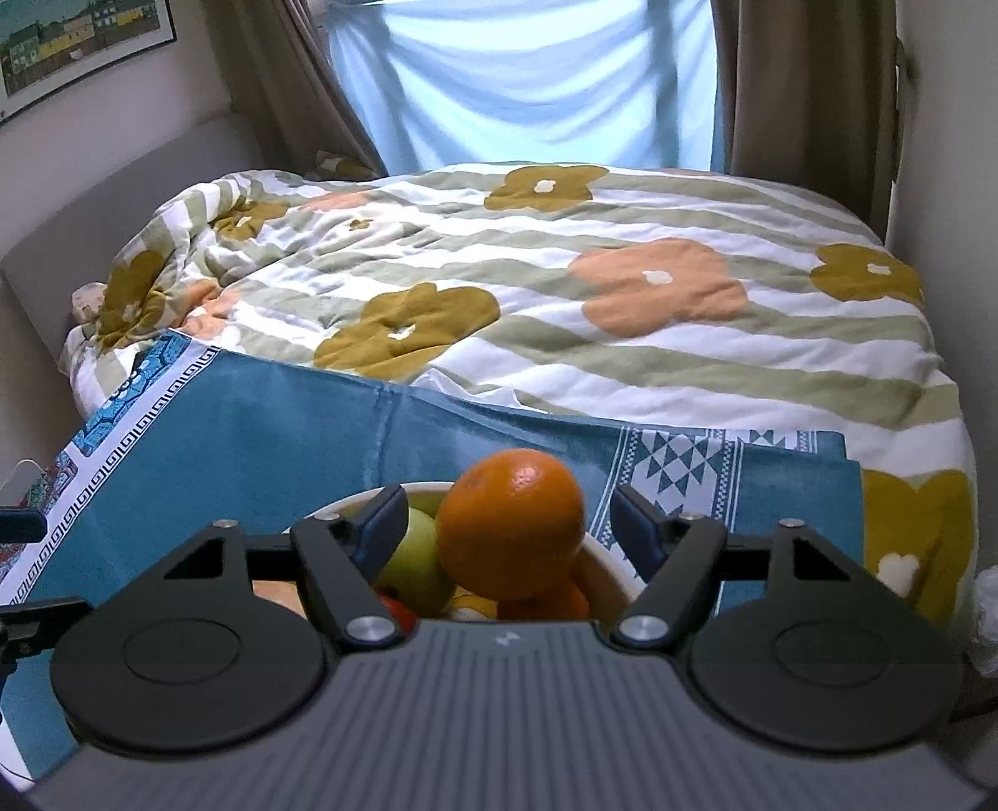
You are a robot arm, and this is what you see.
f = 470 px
teleop here, will the orange at <511, 522> fit between the pads at 110 mm open?
[A] No [B] Yes
B

